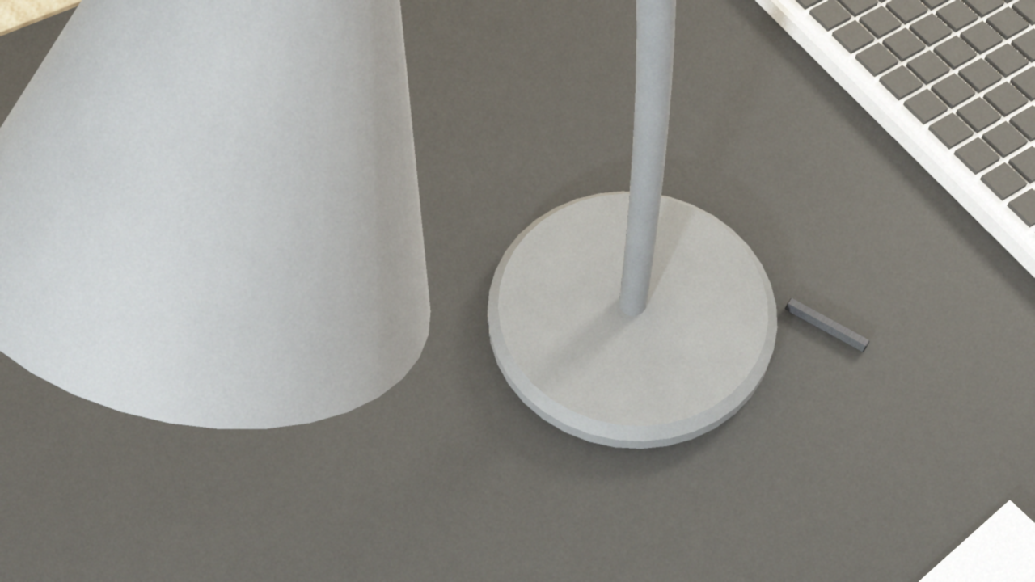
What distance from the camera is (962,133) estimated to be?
2.174 ft

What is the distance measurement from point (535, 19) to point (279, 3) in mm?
508

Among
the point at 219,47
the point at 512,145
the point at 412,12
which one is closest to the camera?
the point at 219,47

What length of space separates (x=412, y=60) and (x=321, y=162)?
1.572ft

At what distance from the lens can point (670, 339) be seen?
0.60 metres

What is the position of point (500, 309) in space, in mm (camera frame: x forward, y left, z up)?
(609, 8, -9)

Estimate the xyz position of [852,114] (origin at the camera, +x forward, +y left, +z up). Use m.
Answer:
(0.691, -0.178, 0.094)

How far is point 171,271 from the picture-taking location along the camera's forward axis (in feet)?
0.79

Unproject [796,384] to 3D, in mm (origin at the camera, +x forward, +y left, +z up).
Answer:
(608, -130, -44)

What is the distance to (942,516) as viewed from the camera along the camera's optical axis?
1.884 ft

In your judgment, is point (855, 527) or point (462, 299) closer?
point (855, 527)

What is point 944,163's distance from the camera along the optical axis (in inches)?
25.86

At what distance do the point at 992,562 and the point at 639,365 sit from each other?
17.3cm

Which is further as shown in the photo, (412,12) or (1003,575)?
(412,12)

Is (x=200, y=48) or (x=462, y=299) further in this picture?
(x=462, y=299)

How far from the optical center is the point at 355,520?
0.57 metres

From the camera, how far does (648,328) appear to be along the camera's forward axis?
604mm

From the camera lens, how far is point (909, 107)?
2.208 feet

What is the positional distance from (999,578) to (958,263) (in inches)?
6.43

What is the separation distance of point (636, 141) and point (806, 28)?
0.25m

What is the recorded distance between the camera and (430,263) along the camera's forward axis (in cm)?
64.4

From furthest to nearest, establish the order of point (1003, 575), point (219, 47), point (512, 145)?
point (512, 145)
point (1003, 575)
point (219, 47)

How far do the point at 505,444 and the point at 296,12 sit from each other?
0.38 metres
